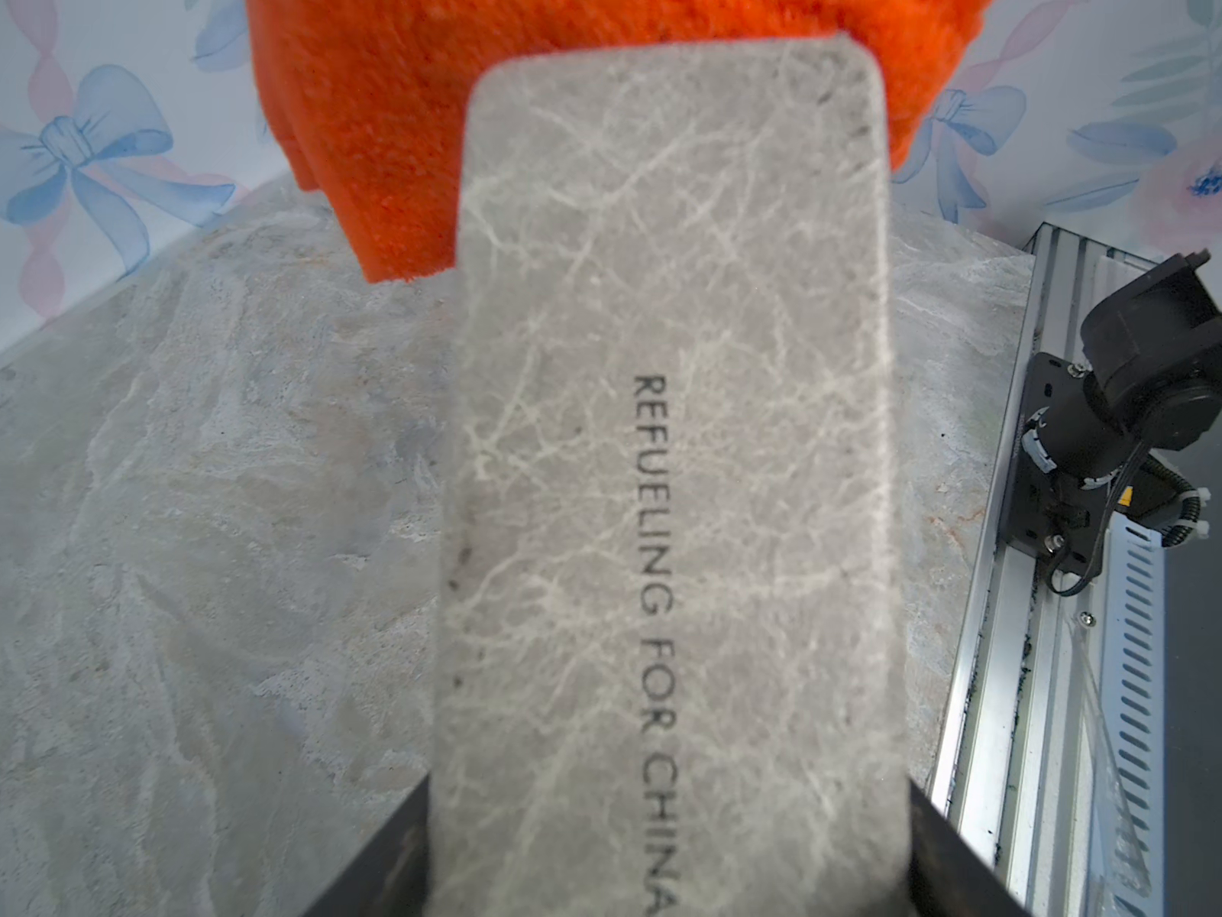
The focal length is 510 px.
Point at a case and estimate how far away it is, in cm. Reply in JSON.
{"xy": [673, 477], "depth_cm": 6.9}
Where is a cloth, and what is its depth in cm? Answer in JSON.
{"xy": [355, 118], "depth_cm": 9.8}
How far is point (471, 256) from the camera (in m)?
0.075
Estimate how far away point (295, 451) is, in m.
0.373
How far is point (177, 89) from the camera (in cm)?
44.5
